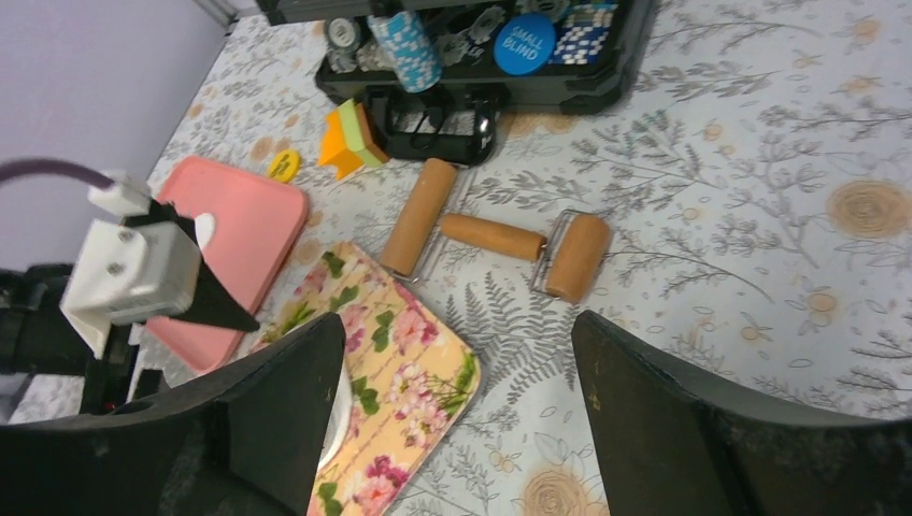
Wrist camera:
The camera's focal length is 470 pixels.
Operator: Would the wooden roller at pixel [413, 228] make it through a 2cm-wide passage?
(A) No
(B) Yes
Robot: A
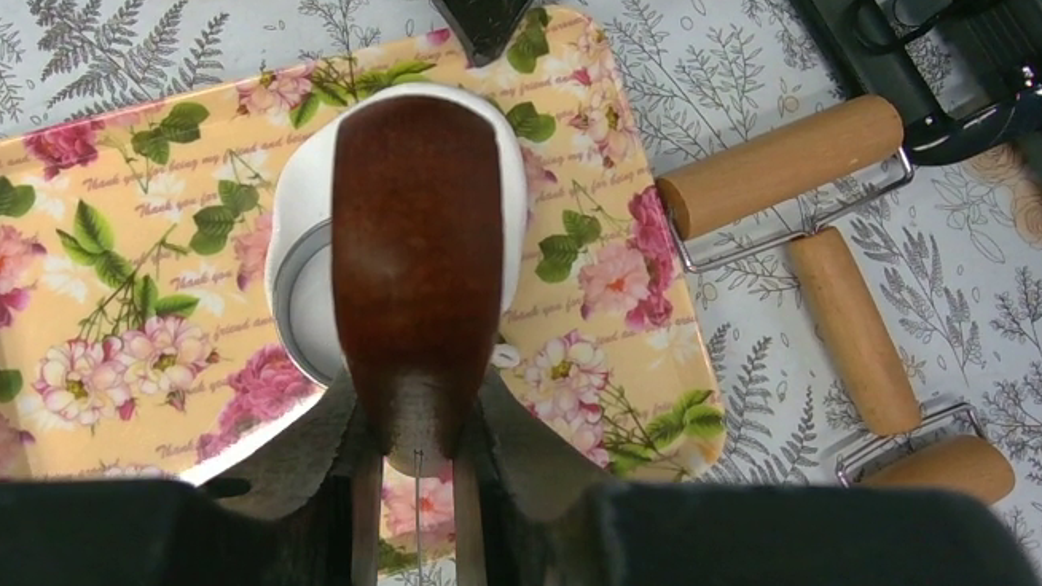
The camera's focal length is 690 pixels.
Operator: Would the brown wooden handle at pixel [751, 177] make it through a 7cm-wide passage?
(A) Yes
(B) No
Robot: A
